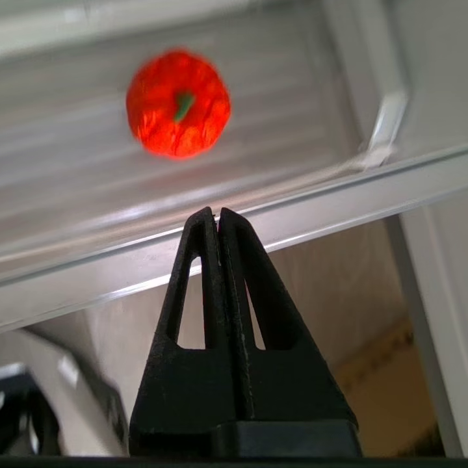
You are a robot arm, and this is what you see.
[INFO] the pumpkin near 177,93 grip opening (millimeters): 73
